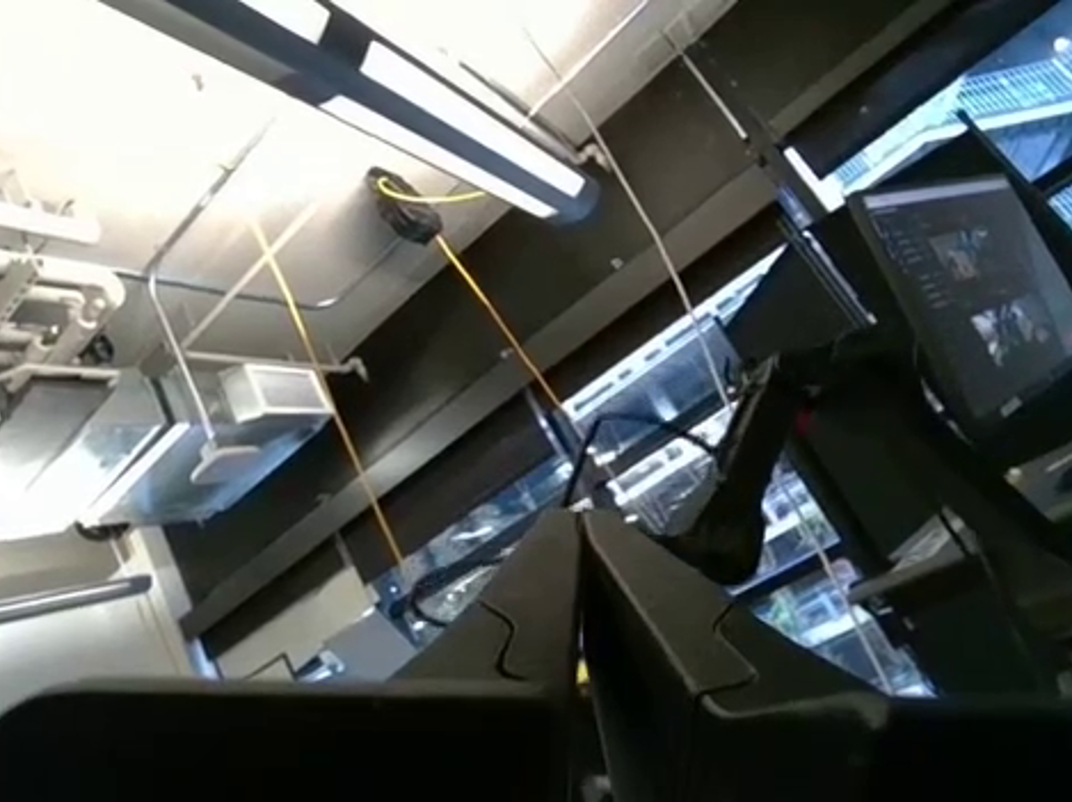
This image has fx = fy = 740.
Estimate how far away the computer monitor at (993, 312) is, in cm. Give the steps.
Actual span: about 35.7 cm
Opposite edges: (935, 185), (1033, 397)
Apparent span = sqrt((1033 - 935)^2 + (397 - 185)^2) = 234 px
Distance = focal length * actual span / apparent span = 740 * 35.7 / 234 = 112.9 cm
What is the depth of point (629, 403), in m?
3.573
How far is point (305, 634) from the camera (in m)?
4.365
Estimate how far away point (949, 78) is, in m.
2.916
